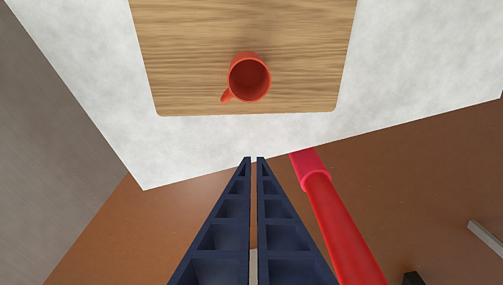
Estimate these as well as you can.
<question>Give the depth of the mug relative to the camera.</question>
<answer>17.8 in</answer>
<question>Give the depth of pixel (273, 95) relative to the camera.</question>
<answer>18.9 in</answer>
<question>Give the depth of pixel (171, 10) relative to the camera.</question>
<answer>15.3 in</answer>
<question>Give the depth of pixel (254, 136) relative to the camera.</question>
<answer>21.0 in</answer>
<question>In the left-right direction, how far is the mug from the fingers?</question>
<answer>left 0.6 in</answer>
<question>State the lateral offset of pixel (254, 136) with respect to the gripper tips.</question>
<answer>right 0.1 in</answer>
